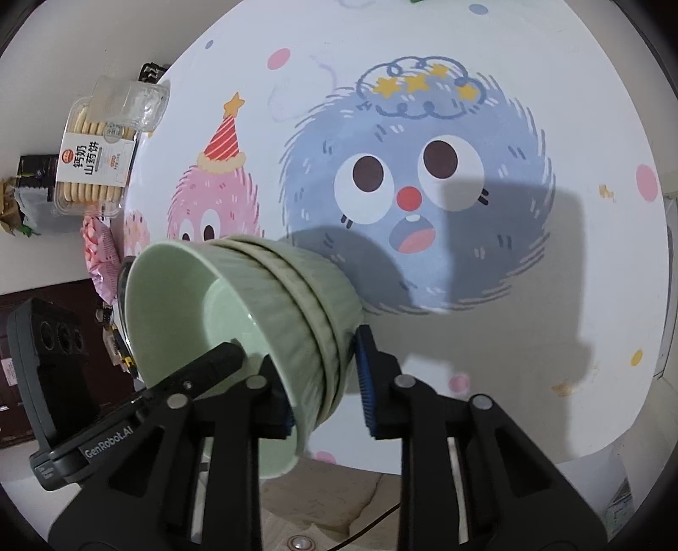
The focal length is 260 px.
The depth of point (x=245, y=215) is 0.21 m.
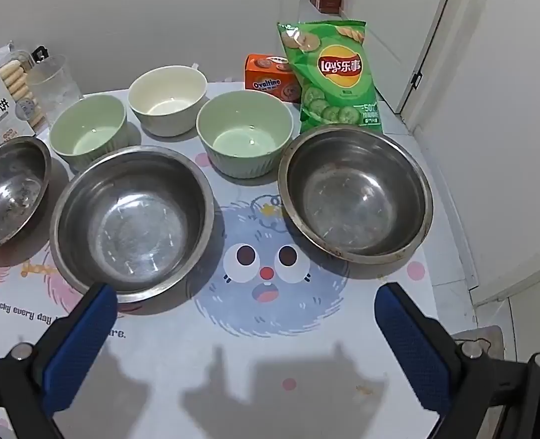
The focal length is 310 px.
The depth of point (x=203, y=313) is 0.30 m.
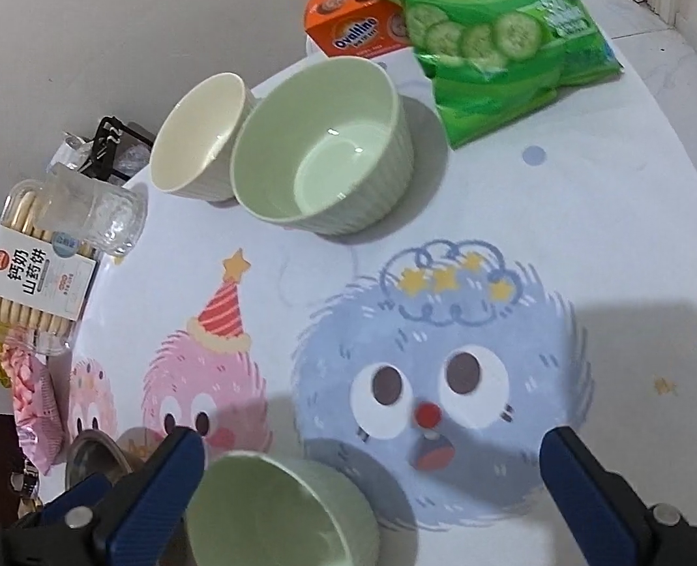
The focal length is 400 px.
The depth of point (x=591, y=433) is 0.17 m.
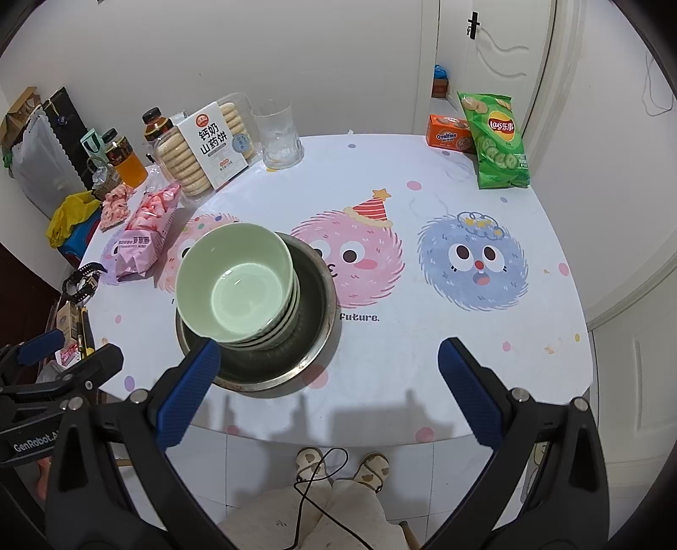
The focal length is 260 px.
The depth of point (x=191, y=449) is 0.79 m.
